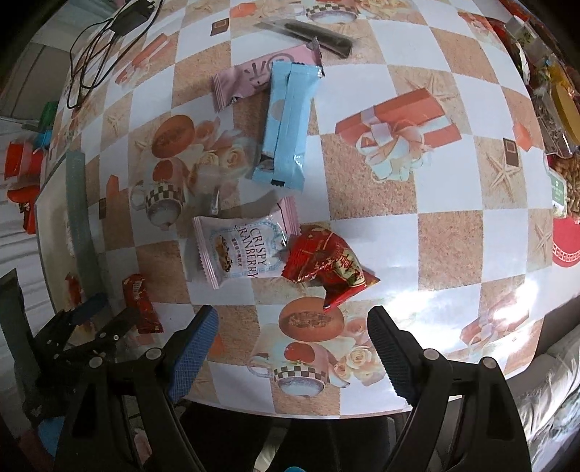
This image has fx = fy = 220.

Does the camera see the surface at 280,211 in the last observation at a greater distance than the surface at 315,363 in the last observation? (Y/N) N
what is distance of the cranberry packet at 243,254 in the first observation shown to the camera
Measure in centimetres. 15.7
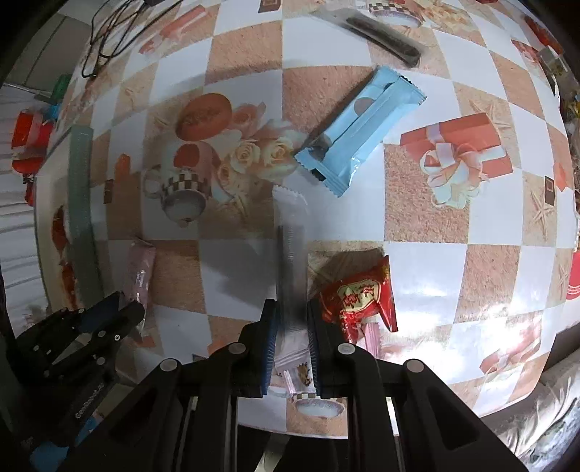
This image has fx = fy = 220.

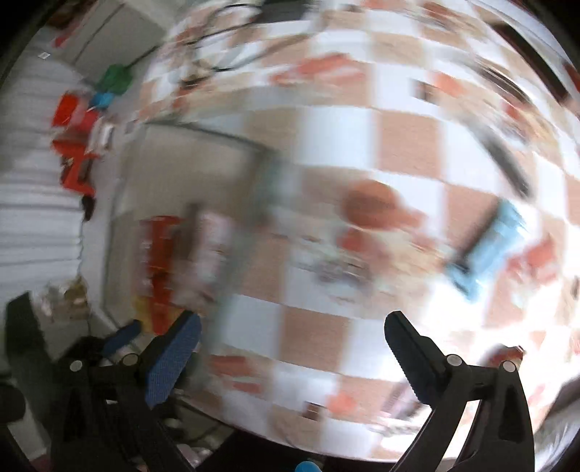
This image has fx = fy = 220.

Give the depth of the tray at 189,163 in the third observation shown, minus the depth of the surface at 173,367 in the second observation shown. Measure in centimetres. 16.2
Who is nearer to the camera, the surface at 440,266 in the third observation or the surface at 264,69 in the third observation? surface at 440,266 in the third observation
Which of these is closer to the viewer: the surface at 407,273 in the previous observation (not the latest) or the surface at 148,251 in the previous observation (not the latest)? surface at 407,273 in the previous observation (not the latest)
